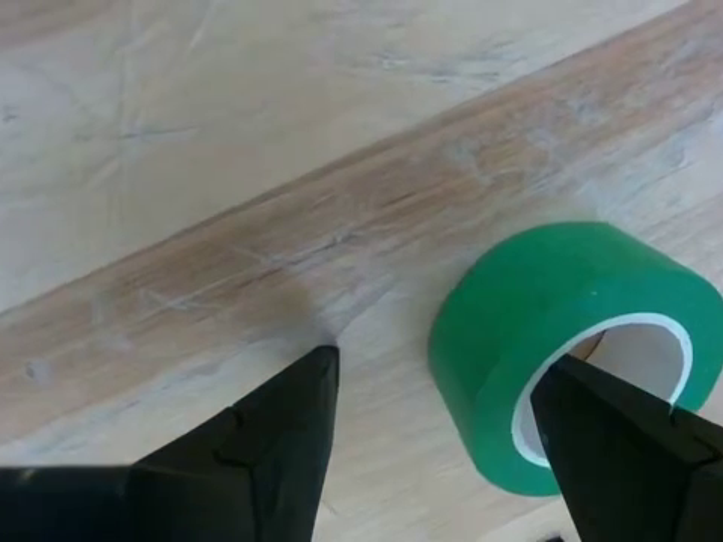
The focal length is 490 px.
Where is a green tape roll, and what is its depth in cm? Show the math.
Position in the image: (571, 283)
Opposite edges: (452, 414), (689, 271)
Apparent size = sqrt((689 - 452)^2 + (414 - 271)^2) = 277 px
Physical size ≈ 5.2 cm
Distance from the camera = focal length * physical size / apparent size = 490 * 5.2 / 277 = 9.2 cm
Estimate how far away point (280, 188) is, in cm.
8.2
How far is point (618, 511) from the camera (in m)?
0.07
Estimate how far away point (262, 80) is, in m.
0.07
